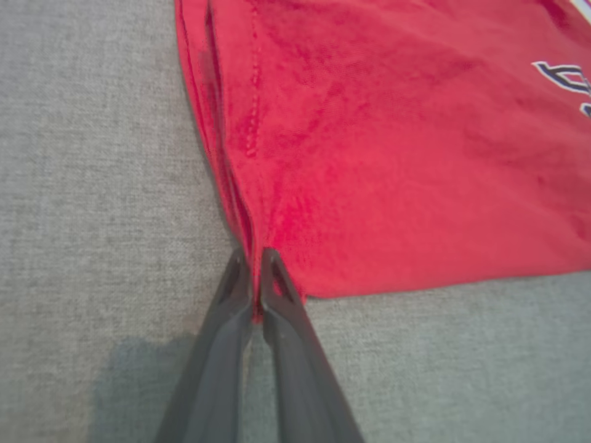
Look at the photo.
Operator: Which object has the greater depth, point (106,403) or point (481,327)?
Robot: point (481,327)
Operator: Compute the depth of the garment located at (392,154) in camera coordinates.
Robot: 5.1 inches
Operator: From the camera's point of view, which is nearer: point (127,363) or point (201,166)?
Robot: point (127,363)
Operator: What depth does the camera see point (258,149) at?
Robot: 4.3 inches
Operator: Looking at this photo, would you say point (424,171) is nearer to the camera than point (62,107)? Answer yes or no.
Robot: no
